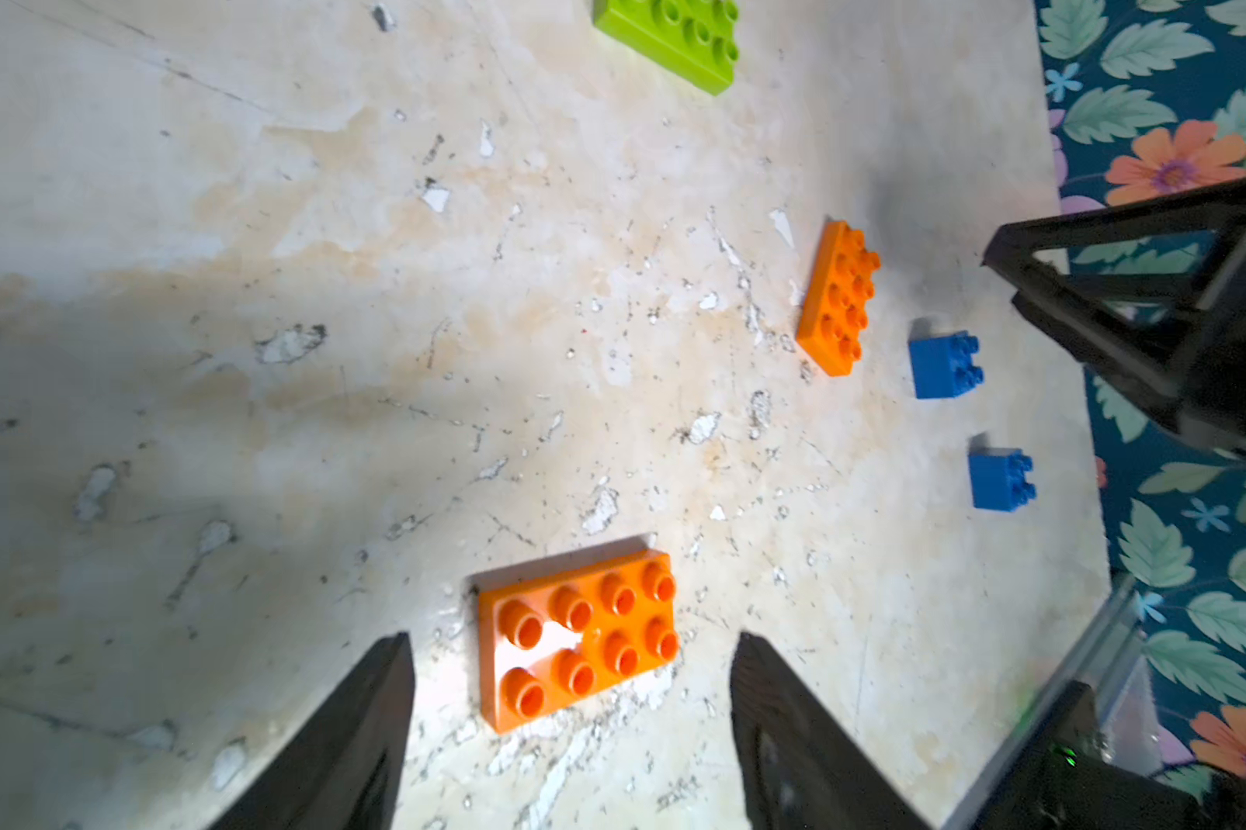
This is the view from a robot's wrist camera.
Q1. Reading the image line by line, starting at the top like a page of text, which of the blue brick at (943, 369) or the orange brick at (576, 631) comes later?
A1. the orange brick

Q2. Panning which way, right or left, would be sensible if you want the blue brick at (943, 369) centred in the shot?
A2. right

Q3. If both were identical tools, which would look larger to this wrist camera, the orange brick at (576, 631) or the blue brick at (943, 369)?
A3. the orange brick

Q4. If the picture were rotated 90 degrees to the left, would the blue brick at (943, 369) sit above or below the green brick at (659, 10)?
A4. above

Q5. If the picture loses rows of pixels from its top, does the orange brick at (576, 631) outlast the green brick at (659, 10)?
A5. yes

